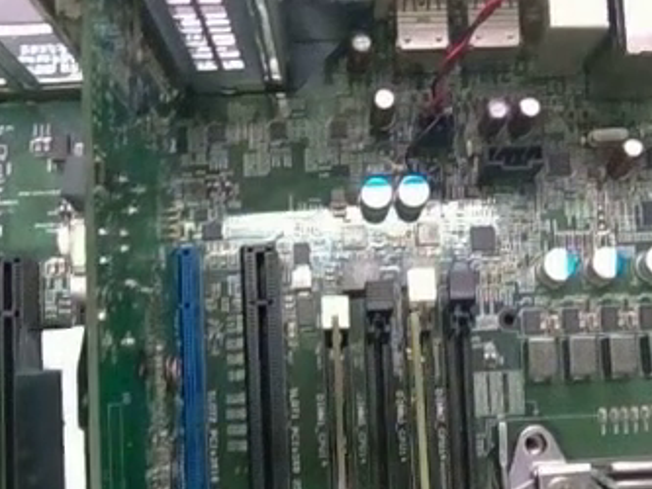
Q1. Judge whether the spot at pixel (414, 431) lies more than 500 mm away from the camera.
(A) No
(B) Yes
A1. A

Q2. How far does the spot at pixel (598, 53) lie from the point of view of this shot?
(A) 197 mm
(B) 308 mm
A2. A

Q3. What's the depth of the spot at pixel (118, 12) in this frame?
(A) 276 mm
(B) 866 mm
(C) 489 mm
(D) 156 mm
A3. D

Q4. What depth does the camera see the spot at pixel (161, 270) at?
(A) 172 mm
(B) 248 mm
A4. A

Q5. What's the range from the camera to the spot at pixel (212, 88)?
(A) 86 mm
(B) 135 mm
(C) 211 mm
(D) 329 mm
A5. C

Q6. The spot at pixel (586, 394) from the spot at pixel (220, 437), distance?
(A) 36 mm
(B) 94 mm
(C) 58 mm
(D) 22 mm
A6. B

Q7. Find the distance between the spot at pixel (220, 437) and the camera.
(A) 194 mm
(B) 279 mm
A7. A

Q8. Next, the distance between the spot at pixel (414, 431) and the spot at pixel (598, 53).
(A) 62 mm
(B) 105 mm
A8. B

